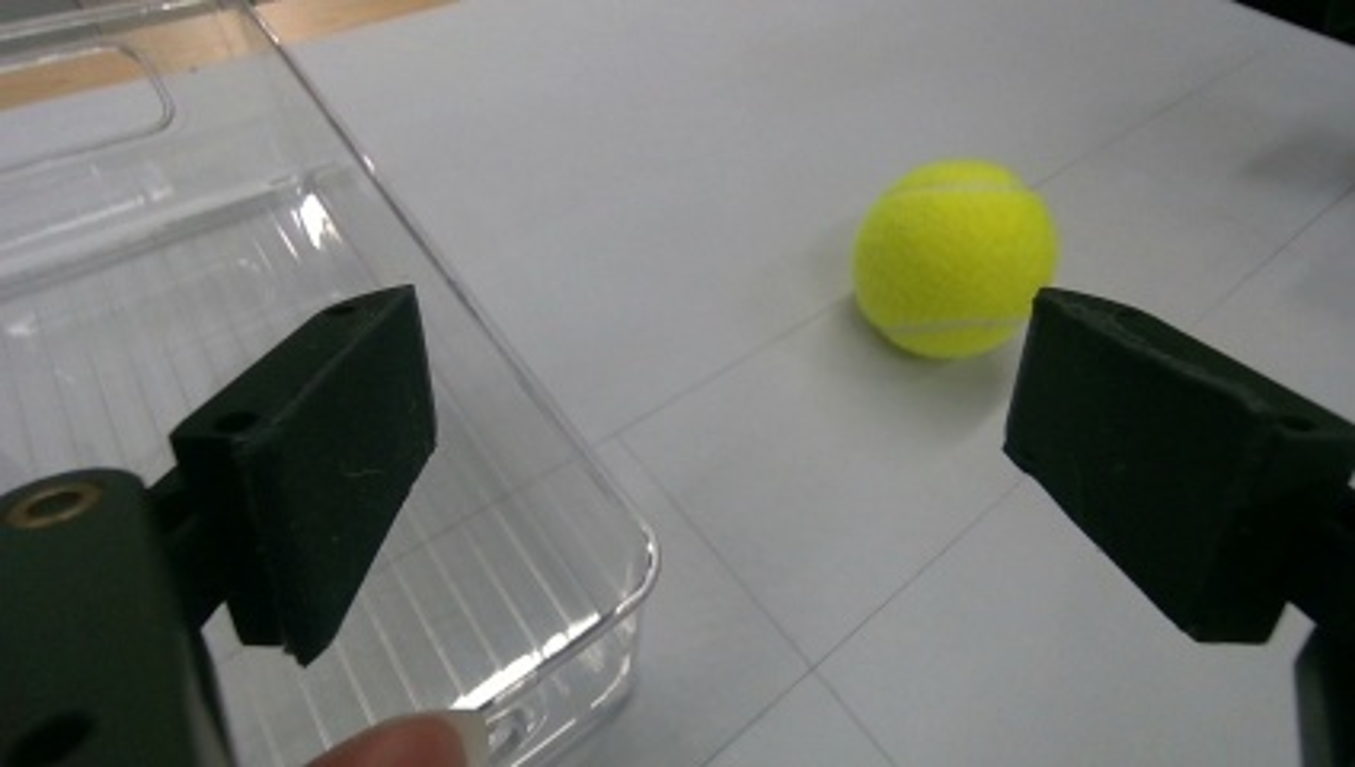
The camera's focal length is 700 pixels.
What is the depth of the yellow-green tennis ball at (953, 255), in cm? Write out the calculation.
True span ≈ 6.6 cm
Endpoints: (897, 347), (1006, 171)
Span in the image = √((1006 − 897)² + (347 − 171)²) = 207 px
Depth = focal length × true span / span in the image = 700 × 6.6 / 207 = 22.3 cm
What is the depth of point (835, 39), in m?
0.405
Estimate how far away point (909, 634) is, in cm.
19.4
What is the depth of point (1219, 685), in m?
0.191
